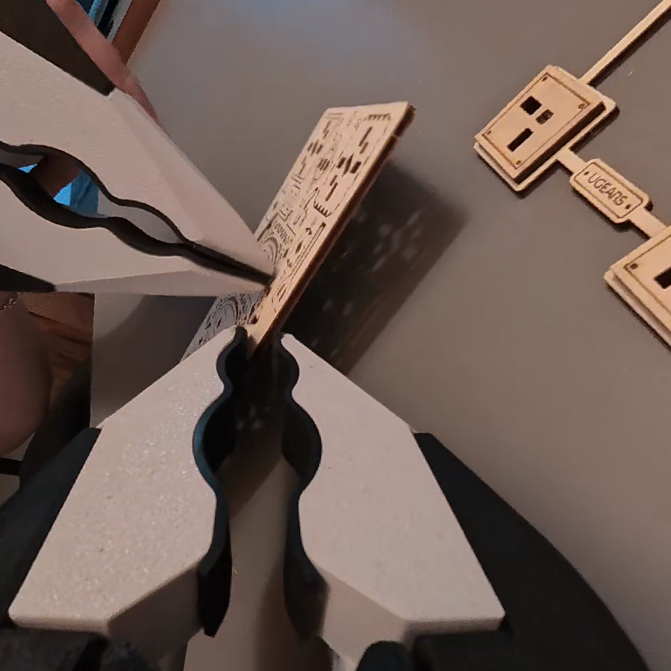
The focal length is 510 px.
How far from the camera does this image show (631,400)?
105 millimetres

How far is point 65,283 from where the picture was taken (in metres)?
0.143

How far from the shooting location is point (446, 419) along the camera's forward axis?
0.130m

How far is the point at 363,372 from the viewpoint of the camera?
0.154 meters

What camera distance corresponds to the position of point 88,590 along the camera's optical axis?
59 mm

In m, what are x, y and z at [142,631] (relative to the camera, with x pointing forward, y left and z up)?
(0.059, 0.025, -0.039)

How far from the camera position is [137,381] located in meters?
0.262

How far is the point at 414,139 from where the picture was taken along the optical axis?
17.9cm

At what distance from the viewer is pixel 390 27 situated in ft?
0.705

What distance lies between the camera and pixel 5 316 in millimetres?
284
